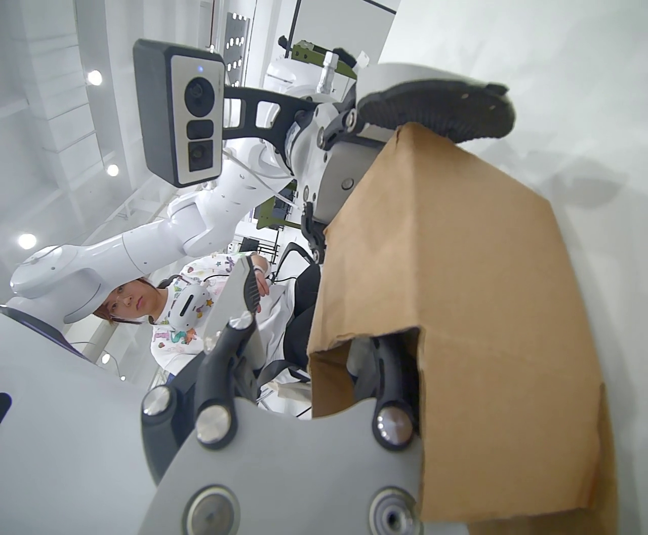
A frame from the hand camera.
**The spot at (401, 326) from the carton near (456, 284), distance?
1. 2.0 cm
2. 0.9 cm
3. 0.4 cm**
1

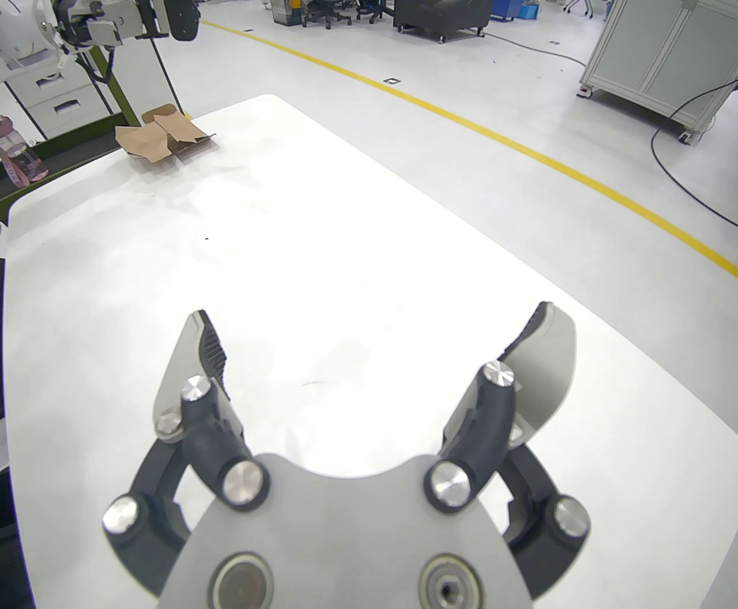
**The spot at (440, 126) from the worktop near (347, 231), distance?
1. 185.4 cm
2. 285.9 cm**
1

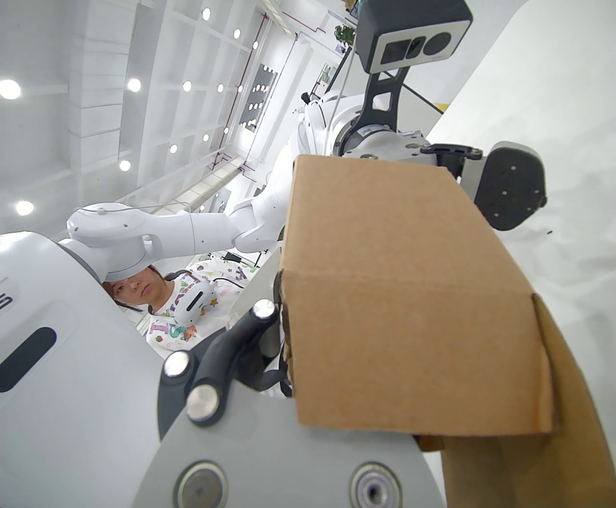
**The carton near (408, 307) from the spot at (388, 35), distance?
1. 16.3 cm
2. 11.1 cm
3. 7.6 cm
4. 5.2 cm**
1

